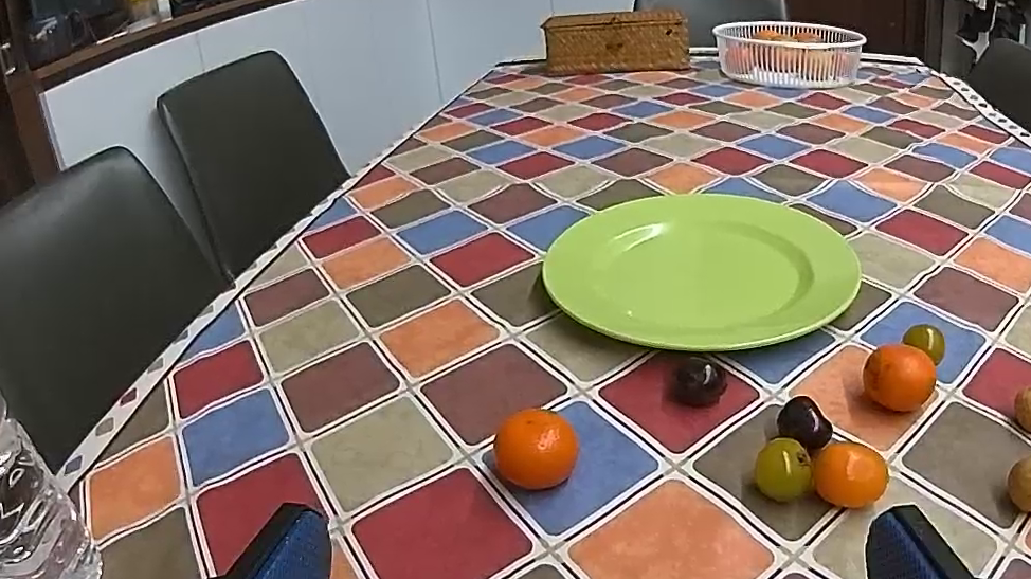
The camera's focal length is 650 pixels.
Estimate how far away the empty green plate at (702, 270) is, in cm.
44.7
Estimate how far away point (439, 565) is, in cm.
27.1
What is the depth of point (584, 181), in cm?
63.9
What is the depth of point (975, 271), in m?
0.448
